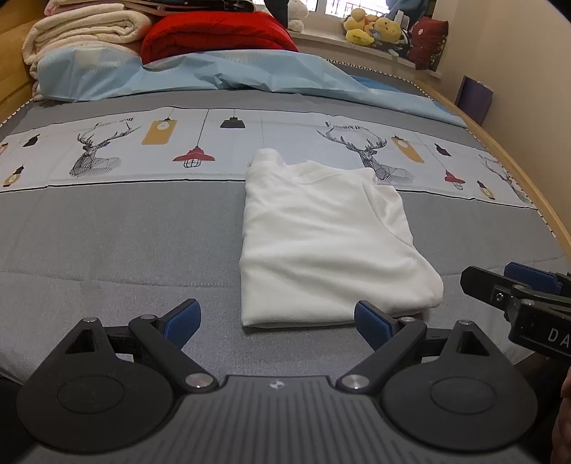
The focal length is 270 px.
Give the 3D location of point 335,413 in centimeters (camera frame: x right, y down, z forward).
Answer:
(1.3, 3.9, 4.9)

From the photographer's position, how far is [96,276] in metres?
0.29

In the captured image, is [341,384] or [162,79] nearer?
[341,384]

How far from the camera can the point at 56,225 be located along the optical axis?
327mm

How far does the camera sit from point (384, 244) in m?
0.33

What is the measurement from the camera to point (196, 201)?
1.307 ft

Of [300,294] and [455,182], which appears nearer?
[300,294]

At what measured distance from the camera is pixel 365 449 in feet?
0.12

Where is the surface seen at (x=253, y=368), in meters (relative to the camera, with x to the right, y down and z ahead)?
(-0.026, 0.133, 0.250)

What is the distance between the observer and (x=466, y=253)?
1.307ft

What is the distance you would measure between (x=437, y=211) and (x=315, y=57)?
0.66 m

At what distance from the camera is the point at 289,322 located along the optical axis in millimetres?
270

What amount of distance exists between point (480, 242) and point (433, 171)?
0.760 feet

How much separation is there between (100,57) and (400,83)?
4.725 ft

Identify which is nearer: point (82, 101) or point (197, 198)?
point (197, 198)

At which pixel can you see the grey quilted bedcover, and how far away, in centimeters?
(107, 243), 32.4 centimeters

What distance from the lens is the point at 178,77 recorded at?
730 millimetres

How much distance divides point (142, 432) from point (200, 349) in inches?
9.31
